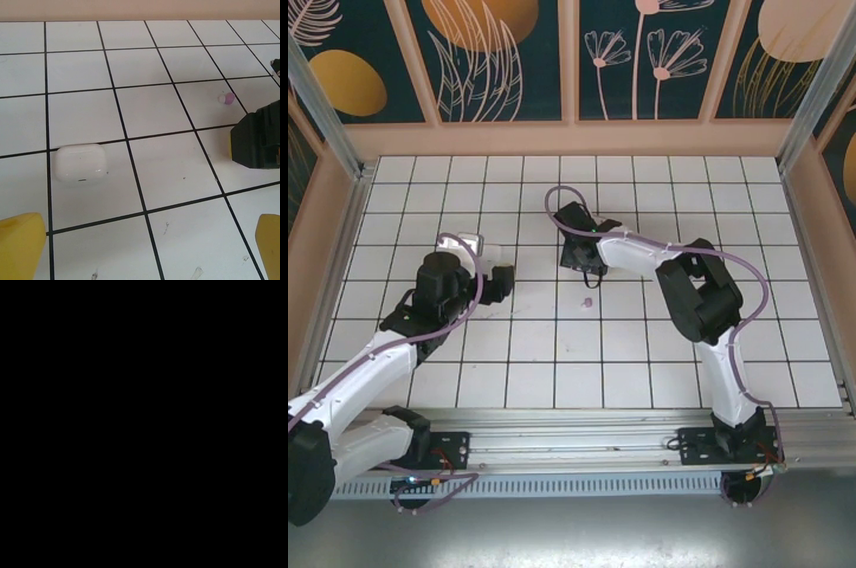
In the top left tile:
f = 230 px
[request] If you measured from the camera, would pixel 218,164 or pixel 252,138 be closer? Use a full sentence.
[reply] Between pixel 218,164 and pixel 252,138, the one more in the foreground is pixel 252,138.
[request] Which has the larger distance to the camera, pixel 106,127 or the white charging case at 81,163? Use a full sentence.
[reply] Seen from the camera, of pixel 106,127 and the white charging case at 81,163 the further one is pixel 106,127.
[request] How much is the distance from the white charging case at 81,163 to pixel 182,31? Use a full sentence.
[reply] The 3D distance between the white charging case at 81,163 and pixel 182,31 comes to 37.1 cm.
[request] Guess how far pixel 31,38 is from the lens. Tell me briefly.
[reply] Pixel 31,38 is at a depth of 41.4 cm.
[request] Can you see whether pixel 80,230 or pixel 221,41 is farther from the camera? Use a full sentence.
[reply] Looking at pixel 80,230 and pixel 221,41, the one further back is pixel 221,41.
[request] At what distance from the camera does pixel 182,31 appear? Tell me briefly.
[reply] The camera's distance to pixel 182,31 comes out to 48.3 cm.
